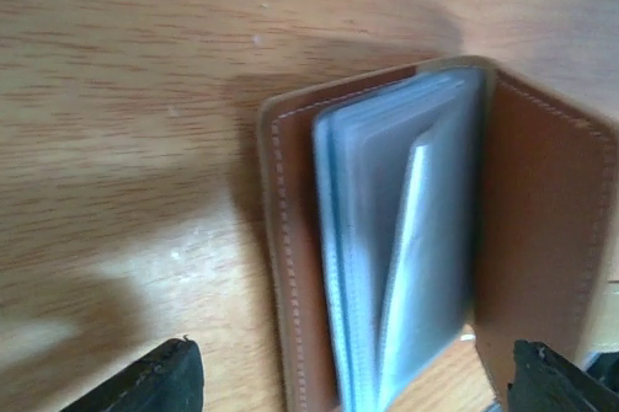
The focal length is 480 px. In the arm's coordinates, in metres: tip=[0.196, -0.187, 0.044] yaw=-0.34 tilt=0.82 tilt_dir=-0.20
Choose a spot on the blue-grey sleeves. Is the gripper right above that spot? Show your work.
Blue-grey sleeves: at (399, 244)
Going straight down, the gripper lands at: (249, 298)
Gap right in the image ≈ 0.025 m
Gap up in the image ≈ 0.015 m
Image right, in the arm's axes = (cos(yaw), sin(yaw)) = (cos(-0.34), sin(-0.34)) = (0.943, -0.333)
Image up, in the arm's axes = (-sin(yaw), cos(yaw)) = (0.333, 0.943)
Move = gap right * image right + gap up * image up = 0.025 * (0.943, -0.333) + 0.015 * (0.333, 0.943) = (0.029, 0.006) m
Target = tip + move = (0.196, -0.187) + (0.029, 0.006) = (0.225, -0.181) m
Length of the move = sqrt(0.029^2 + 0.006^2) = 0.030 m
Lined up (within 0.02 m)? 0.030 >= 0.02, so no
